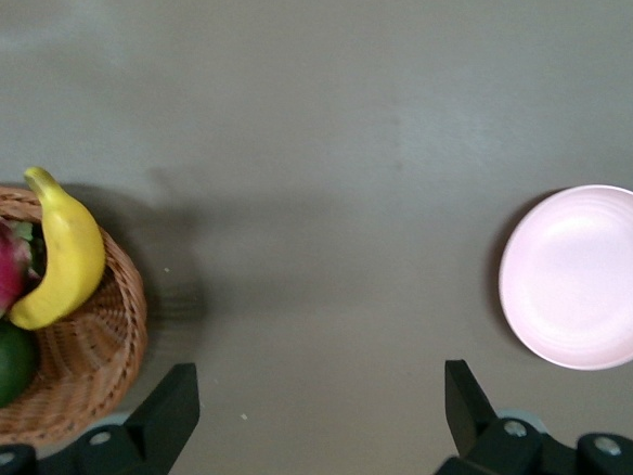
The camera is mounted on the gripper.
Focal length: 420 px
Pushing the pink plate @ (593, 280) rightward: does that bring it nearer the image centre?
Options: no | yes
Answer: no
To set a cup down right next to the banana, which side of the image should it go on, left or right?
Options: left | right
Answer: left
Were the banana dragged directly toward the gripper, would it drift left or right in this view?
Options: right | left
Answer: right
